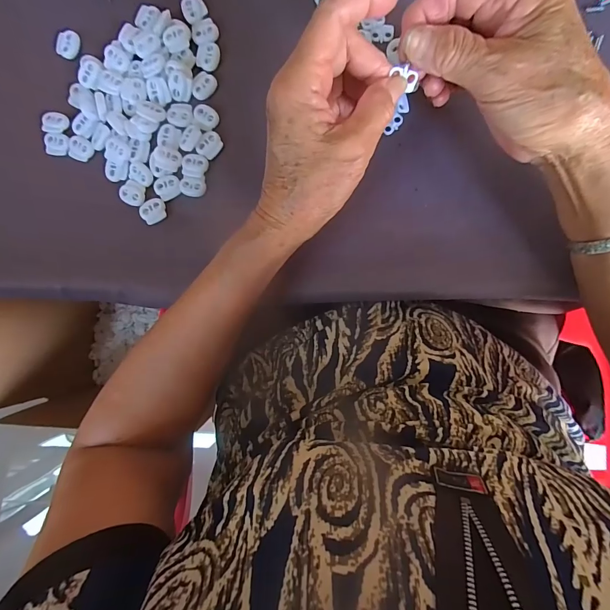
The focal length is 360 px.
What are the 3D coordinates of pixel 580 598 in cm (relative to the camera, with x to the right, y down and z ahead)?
(10.9, 11.6, 14.0)

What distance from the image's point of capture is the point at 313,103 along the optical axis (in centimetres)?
19.1

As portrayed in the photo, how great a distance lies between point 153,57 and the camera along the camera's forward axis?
0.963 feet

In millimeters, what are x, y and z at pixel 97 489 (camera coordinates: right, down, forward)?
(-132, 117, 227)

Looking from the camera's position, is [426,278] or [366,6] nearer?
[366,6]

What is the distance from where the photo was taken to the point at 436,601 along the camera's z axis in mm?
137

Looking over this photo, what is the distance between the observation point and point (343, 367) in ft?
0.885

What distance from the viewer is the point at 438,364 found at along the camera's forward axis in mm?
261

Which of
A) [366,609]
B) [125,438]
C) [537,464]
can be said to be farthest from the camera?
[125,438]

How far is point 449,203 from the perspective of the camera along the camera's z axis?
28.6 cm

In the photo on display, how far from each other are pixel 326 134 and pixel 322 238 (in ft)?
0.353

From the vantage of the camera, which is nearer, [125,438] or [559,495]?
[559,495]

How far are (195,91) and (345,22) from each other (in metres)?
0.162

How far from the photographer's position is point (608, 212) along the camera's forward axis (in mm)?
210

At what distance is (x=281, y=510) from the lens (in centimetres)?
17.3

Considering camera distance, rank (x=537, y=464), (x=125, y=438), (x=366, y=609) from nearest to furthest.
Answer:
1. (x=366, y=609)
2. (x=537, y=464)
3. (x=125, y=438)

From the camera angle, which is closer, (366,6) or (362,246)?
(366,6)

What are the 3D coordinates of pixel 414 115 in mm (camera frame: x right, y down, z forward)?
(86, -150, 282)

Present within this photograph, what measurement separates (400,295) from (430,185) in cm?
9.3

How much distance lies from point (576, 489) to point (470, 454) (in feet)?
0.179

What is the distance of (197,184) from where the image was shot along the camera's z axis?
0.976 ft

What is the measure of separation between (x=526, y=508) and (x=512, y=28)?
24.3cm

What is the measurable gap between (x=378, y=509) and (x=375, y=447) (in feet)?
0.119
